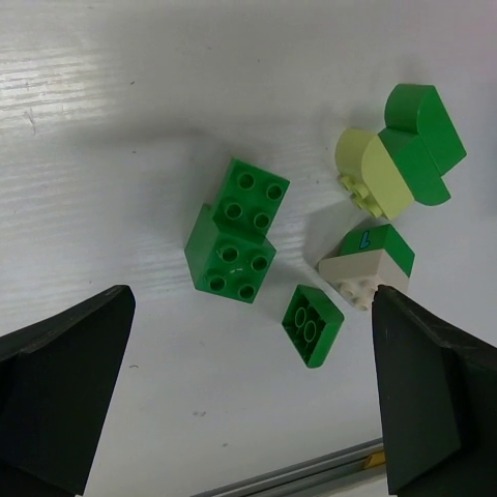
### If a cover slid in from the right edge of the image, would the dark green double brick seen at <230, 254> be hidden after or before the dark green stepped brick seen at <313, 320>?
After

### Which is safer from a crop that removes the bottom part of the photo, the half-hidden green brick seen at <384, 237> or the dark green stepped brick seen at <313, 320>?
The half-hidden green brick

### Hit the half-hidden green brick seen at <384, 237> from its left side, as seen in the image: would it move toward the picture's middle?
No

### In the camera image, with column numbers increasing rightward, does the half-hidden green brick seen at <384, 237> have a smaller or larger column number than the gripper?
Larger

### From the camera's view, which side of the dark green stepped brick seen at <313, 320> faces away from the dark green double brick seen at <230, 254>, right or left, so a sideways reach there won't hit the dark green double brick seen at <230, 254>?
Right

